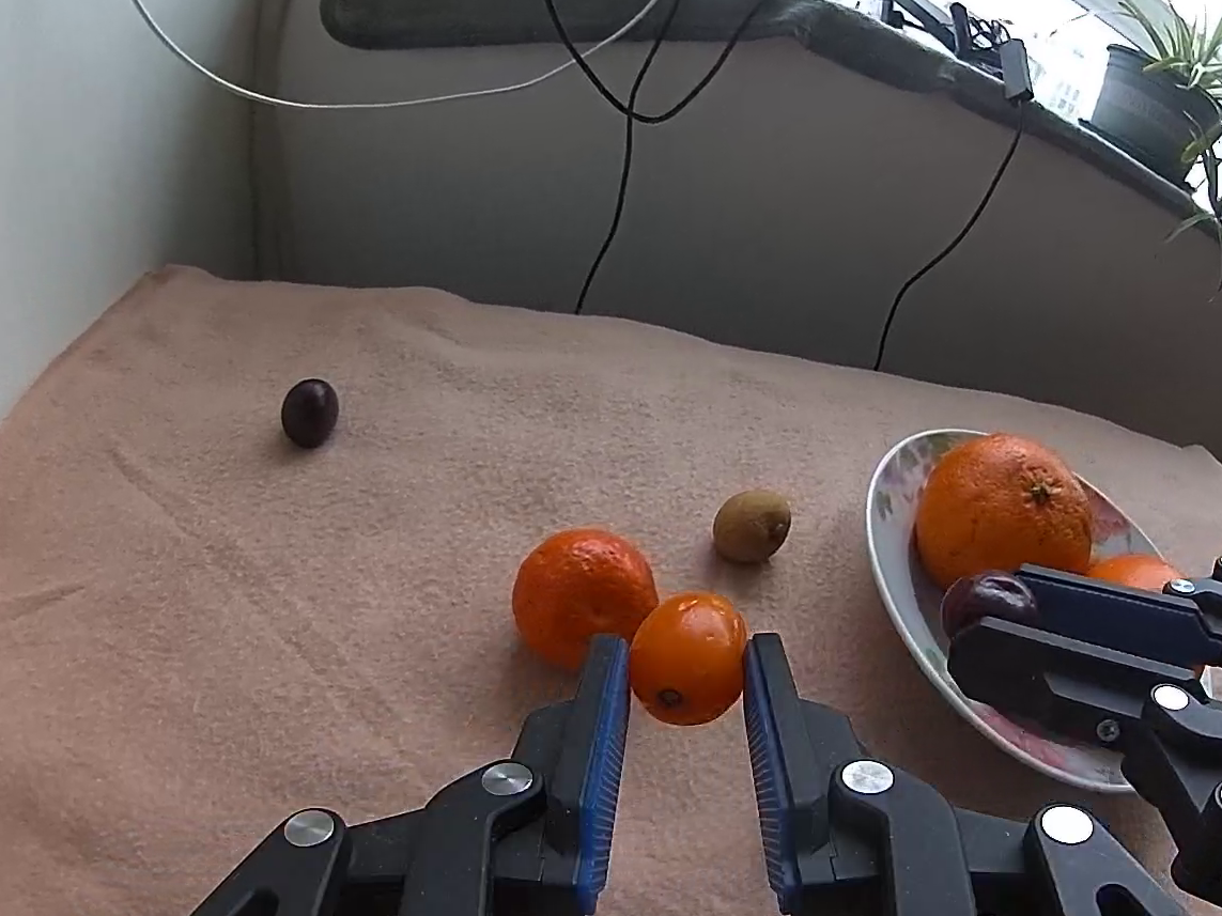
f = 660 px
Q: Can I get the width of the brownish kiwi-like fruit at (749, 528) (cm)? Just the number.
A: 2.7
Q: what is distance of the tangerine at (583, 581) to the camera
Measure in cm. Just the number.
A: 17.2
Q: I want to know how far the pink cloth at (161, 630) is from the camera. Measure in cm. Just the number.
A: 14.8
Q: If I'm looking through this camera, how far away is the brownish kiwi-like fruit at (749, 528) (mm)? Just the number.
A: 223
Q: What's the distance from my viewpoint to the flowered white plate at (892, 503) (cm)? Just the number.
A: 24.0
